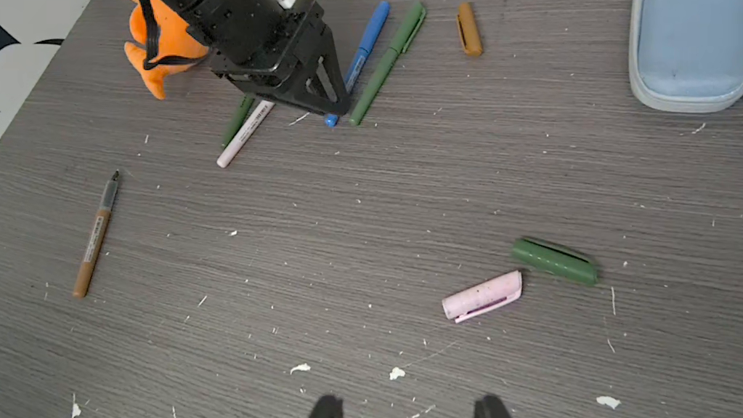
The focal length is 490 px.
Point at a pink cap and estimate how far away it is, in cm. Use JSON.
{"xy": [482, 293], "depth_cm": 33.7}
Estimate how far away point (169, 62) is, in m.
0.521
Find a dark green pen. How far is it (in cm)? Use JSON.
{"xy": [235, 121], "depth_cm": 49.7}
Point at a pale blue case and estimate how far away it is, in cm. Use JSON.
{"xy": [697, 7], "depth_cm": 35.9}
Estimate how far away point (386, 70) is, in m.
0.467
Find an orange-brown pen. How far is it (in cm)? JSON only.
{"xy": [96, 236], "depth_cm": 47.9}
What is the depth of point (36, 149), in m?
0.584
